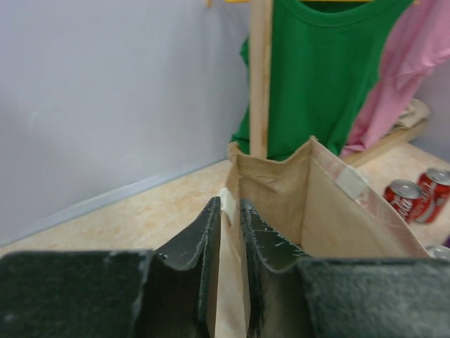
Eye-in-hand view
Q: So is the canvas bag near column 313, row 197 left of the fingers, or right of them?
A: right
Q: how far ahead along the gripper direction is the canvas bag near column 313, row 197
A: 0.162 m
